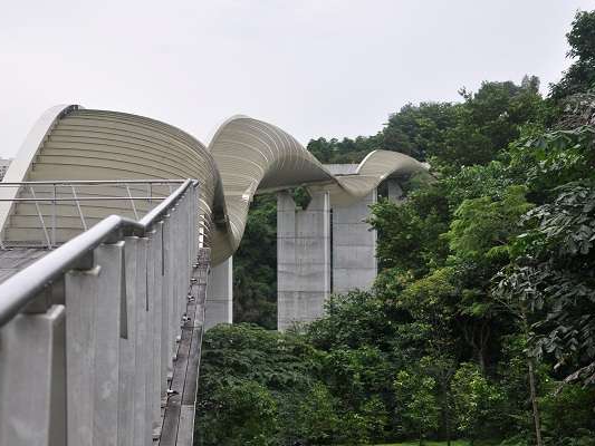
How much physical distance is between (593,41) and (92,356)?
21948 mm

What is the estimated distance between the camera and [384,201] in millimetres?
27536

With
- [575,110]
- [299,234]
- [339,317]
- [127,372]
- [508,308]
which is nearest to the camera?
[127,372]

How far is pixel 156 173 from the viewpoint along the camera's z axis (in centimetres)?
1444

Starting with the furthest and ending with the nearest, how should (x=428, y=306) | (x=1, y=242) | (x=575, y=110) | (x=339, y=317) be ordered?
(x=339, y=317) > (x=428, y=306) > (x=1, y=242) > (x=575, y=110)

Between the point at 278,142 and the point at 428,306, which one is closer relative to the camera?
the point at 428,306

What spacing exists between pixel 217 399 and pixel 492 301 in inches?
237

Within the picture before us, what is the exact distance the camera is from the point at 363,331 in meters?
25.4

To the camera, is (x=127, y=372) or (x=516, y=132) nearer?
(x=127, y=372)

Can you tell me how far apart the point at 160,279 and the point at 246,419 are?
38.9 feet

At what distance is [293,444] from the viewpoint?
716 inches

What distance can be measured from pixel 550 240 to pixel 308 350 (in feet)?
46.9

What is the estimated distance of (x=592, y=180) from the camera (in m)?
7.85

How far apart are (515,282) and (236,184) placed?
15.9 m

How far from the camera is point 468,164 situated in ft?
94.6

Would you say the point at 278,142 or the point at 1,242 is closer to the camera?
the point at 1,242

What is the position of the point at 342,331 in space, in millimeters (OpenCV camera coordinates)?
(1330, 3246, 25841)

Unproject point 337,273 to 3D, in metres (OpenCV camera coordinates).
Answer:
(2.03, 2.57, 43.82)

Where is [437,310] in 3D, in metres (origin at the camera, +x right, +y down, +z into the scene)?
(3.49, 2.19, 21.73)

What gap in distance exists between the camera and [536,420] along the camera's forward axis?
564 inches

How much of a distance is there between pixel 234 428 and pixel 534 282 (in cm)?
863

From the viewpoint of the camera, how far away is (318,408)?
17705mm

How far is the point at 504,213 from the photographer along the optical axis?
51.0 ft
